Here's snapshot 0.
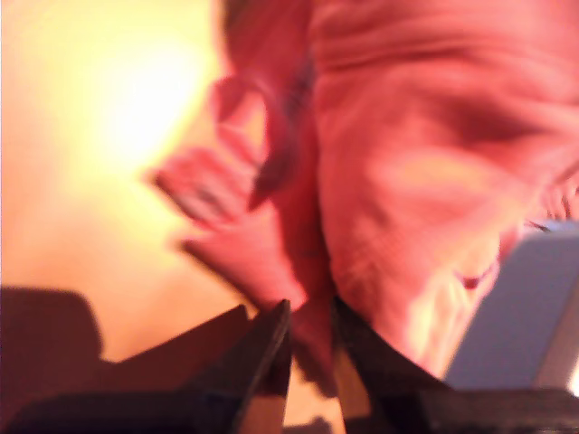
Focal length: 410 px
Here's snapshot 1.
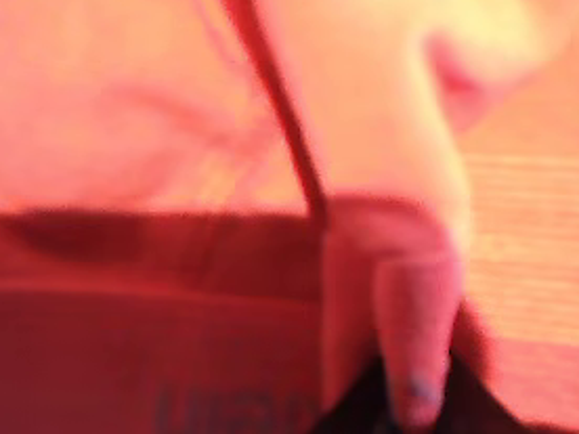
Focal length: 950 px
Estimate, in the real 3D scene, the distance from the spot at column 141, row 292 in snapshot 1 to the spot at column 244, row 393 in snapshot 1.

~20 mm

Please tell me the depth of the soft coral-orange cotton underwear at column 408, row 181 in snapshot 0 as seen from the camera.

About 132 mm.

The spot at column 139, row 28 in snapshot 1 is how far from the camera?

Its depth is about 134 mm.

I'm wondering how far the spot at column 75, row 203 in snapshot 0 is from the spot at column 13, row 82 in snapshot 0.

Around 41 mm, point to point.

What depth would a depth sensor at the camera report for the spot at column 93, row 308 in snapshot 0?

Roughly 134 mm from the viewpoint.

